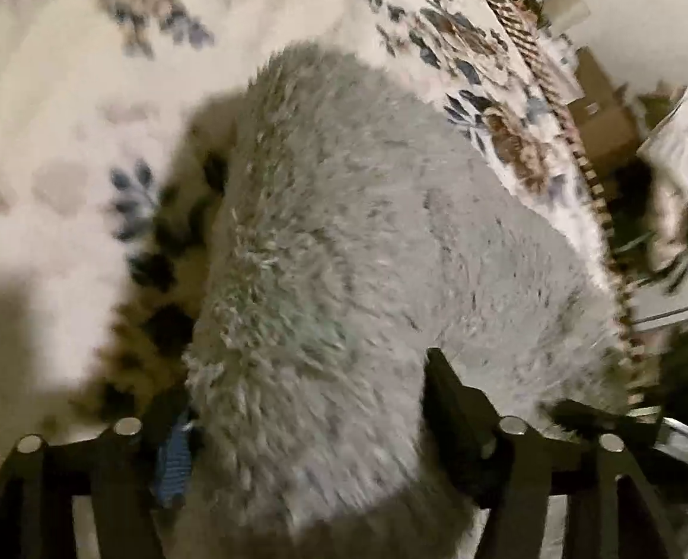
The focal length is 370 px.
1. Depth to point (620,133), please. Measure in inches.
I'd say 47.1 in.
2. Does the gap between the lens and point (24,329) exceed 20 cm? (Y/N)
N
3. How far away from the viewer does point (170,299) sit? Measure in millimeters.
Maybe 172 mm.
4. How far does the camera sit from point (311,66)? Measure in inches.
5.9 in from the camera.
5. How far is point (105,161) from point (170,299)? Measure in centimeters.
About 8.8 cm.
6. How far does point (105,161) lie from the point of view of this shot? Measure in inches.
It's about 6.4 in away.
